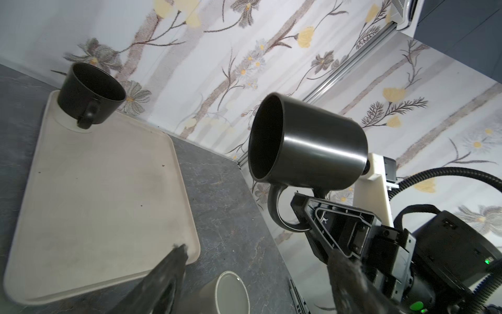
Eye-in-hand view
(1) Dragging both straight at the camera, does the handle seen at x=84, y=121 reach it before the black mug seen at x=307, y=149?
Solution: no
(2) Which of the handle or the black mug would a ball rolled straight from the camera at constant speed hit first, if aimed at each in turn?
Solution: the black mug
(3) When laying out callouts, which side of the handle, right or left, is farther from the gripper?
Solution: left
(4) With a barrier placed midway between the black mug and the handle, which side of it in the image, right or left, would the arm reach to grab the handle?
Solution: left
